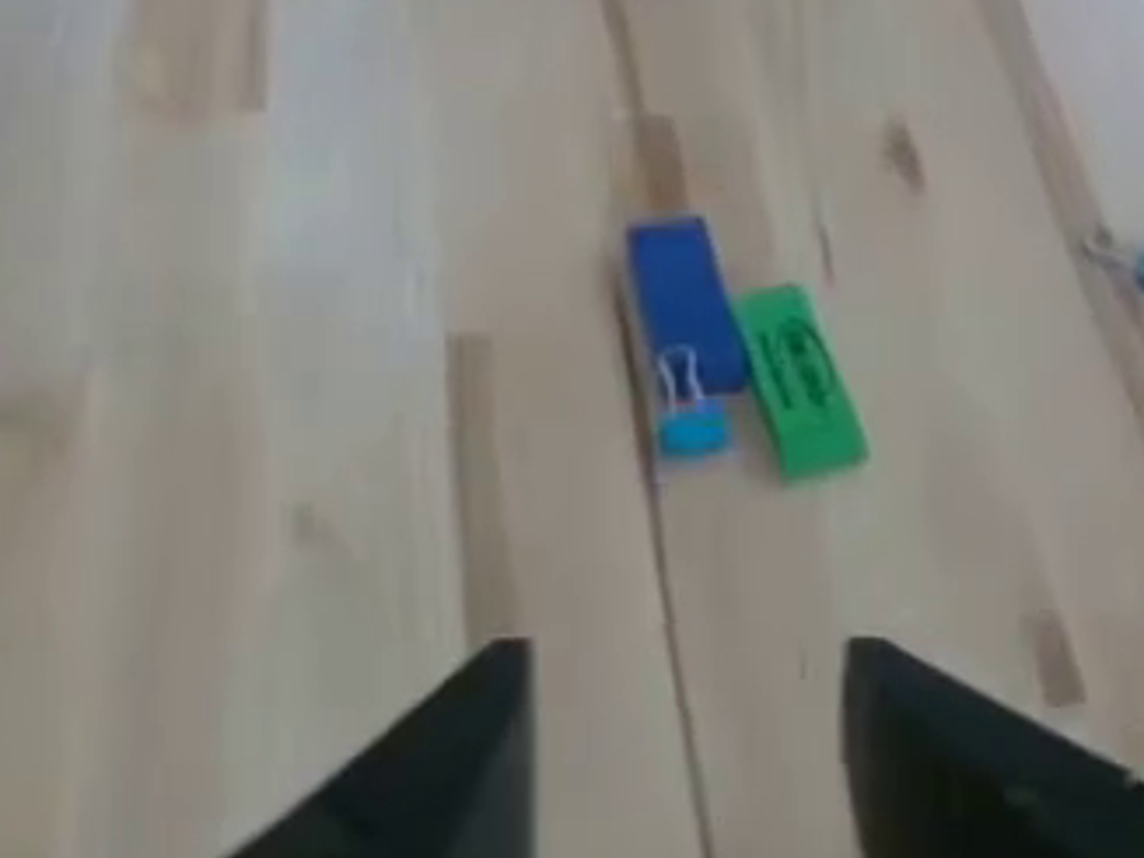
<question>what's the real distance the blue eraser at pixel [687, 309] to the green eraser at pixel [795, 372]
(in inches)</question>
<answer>1.2 inches</answer>
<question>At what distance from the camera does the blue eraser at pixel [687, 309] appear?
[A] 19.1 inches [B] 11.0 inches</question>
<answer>[B] 11.0 inches</answer>
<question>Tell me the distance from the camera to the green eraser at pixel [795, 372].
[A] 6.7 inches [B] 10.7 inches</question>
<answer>[B] 10.7 inches</answer>
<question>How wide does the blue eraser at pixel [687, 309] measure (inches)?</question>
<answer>0.9 inches</answer>
